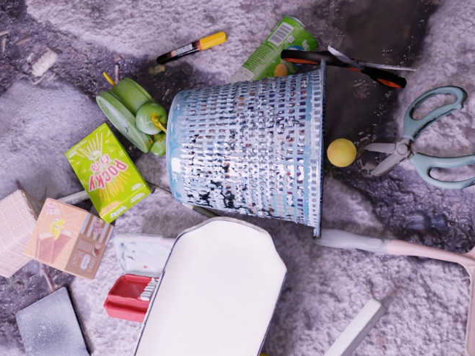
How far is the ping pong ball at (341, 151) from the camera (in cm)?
94.2
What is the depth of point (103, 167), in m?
1.039
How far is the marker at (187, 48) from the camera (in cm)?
108.7
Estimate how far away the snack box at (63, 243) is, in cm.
101.8
